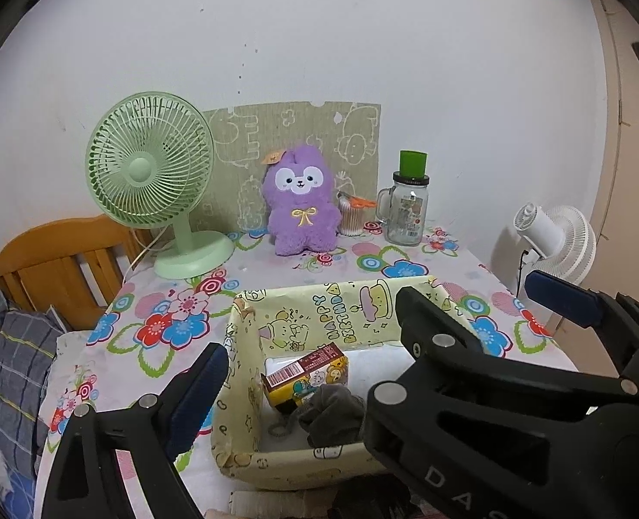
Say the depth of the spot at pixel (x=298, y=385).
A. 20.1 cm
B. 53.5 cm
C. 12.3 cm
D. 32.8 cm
A. 20.1 cm
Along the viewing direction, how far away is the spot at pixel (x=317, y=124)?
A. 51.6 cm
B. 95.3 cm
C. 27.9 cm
A. 51.6 cm
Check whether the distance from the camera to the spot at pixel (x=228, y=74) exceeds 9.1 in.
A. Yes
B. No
A. Yes
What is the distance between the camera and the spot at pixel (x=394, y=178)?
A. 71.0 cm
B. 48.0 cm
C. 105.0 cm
B. 48.0 cm
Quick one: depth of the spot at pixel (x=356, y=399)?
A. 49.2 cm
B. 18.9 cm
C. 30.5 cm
B. 18.9 cm
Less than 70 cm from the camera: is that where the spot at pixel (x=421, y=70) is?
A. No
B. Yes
B. Yes
